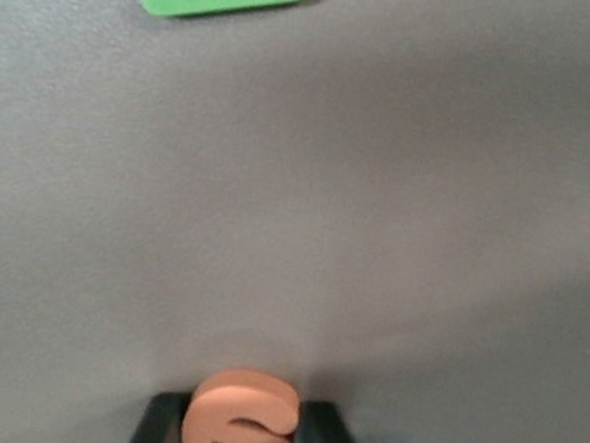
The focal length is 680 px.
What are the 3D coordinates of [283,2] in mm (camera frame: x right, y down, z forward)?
(-2, -40, 124)

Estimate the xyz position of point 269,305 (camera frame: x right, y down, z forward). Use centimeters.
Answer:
(-0.6, 1.8, 14.9)

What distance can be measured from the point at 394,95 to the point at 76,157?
67 mm

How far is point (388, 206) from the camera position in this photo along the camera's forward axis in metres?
0.141

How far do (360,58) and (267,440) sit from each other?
0.277ft

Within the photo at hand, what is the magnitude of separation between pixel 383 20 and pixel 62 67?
0.066 meters

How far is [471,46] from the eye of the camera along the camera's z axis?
130 mm

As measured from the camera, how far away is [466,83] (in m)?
0.132

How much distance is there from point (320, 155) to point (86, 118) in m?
0.049

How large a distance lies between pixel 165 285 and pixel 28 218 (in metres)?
0.033

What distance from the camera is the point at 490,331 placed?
147 millimetres

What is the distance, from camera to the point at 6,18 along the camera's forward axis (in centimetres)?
13.5

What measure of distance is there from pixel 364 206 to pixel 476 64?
0.036 m

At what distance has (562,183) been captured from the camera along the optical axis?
0.137 metres

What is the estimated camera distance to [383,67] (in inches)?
5.23

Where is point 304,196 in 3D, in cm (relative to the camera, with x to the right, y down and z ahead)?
(0.2, -0.5, 14.1)

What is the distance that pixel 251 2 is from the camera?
0.124 meters

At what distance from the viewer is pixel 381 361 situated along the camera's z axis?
151 mm
